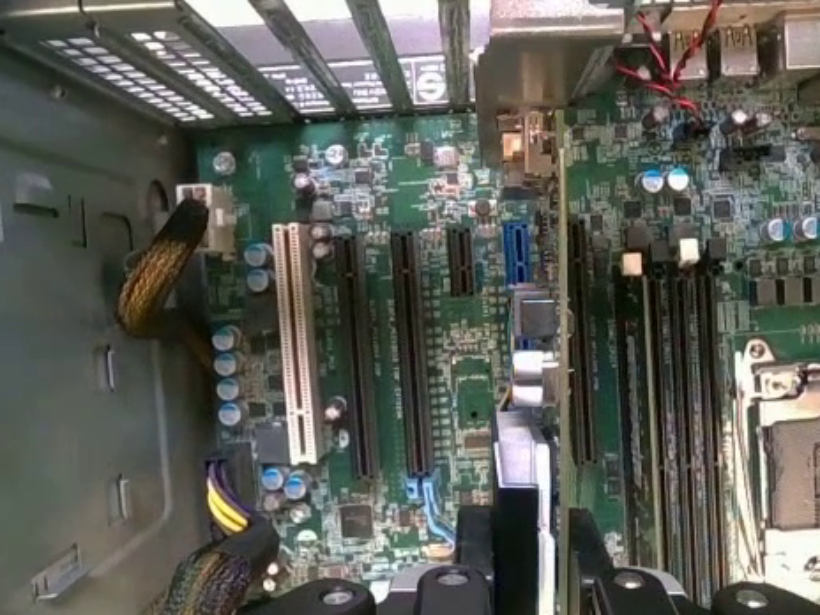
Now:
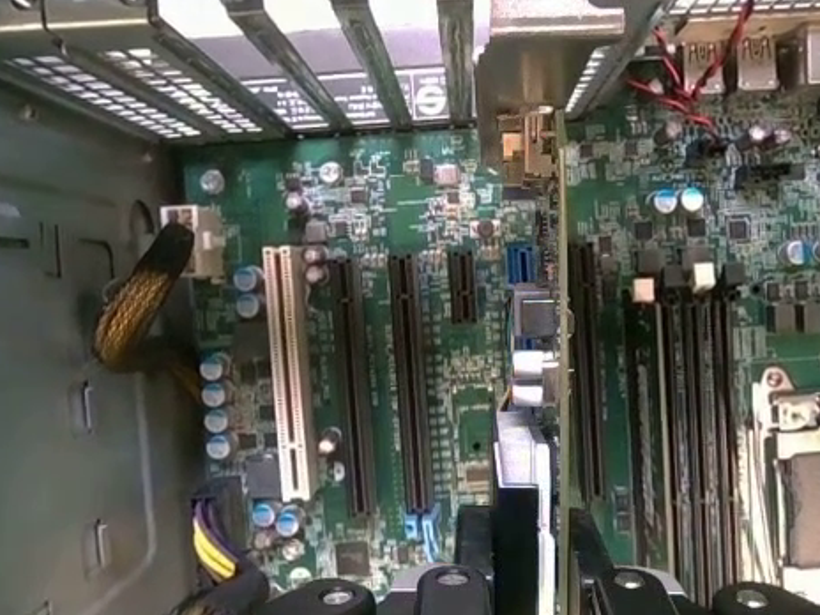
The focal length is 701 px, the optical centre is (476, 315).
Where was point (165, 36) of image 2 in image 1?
[188, 19]
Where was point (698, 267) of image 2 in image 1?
[684, 243]
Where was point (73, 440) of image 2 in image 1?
[98, 399]
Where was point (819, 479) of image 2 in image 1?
[799, 446]
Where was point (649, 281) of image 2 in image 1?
[637, 256]
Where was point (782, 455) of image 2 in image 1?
[764, 422]
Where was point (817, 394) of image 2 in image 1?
[797, 365]
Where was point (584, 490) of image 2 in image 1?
[576, 457]
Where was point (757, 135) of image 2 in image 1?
[739, 118]
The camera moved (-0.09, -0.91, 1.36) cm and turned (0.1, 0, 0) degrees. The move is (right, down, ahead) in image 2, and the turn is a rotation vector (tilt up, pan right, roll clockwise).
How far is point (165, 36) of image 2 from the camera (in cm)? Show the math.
In image 1: (188, 19)
Lens distortion: small
With the camera's turn undone = (188, 19) rotated by (-0.1, 0, 0) degrees = (188, 20)
Parallax in x = 188 - 165 = 23 px
Pixels from centre = 188 - 476 = -288 px
Depth = (focal length × move right - pixels from centre × move ahead) / parallax = (701 × (-0.09) - (-288) × 1.36) / 23 = (-63.09 - (-391.68)) / 23 = 328.59 / 23 = 14.3 cm
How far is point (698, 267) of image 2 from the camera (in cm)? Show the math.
In image 1: (684, 243)
Lens distortion: small
With the camera's turn undone = (684, 243) rotated by (-0.1, 0, 0) degrees = (684, 244)
Parallax in y = 244 - 267 = -23 px
Pixels from centre = 244 - 315 = -71 px
Depth = (focal length × move down - pixels from centre × move ahead) / parallax = (701 × (-0.91) - (-71) × 1.36) / (-23) = (-637.91 - (-96.56)) / (-23) = -541.35 / (-23) = 23.5 cm
